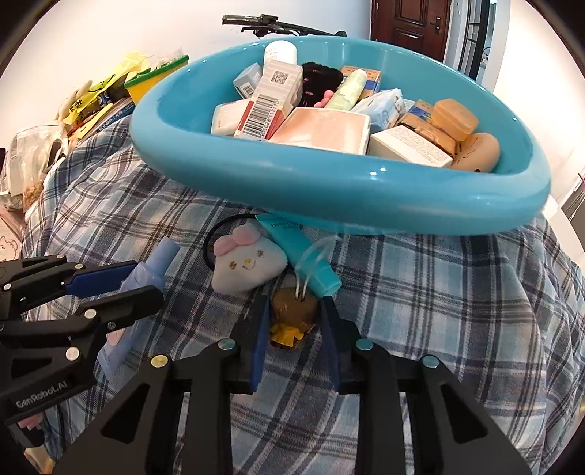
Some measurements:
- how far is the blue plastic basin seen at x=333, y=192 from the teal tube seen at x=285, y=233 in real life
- About 9.2 cm
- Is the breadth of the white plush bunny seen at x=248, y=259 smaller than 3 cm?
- No
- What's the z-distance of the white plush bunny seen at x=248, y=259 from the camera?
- About 12.5 cm
